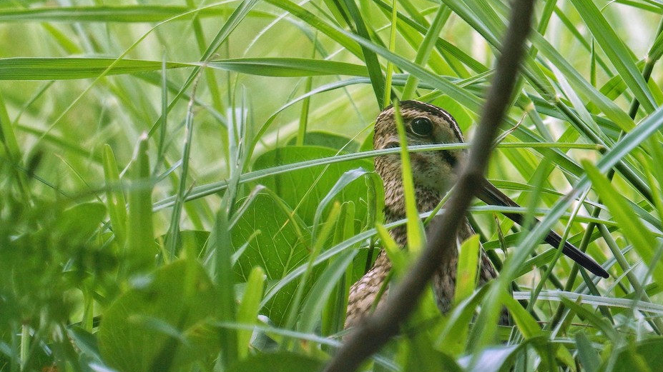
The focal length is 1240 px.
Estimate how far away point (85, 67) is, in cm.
36.1
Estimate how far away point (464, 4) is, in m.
0.350
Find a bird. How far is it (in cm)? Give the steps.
Pixel: (430, 198)
Endpoints: (406, 101), (450, 306)
Apparent size = √((450 − 406)² + (306 − 101)²) = 210 px
True size ≈ 7.5 cm
Distance from the camera = focal length × true size / apparent size = 1240 × 7.5 / 210 = 44.3 cm
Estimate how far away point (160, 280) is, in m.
0.288
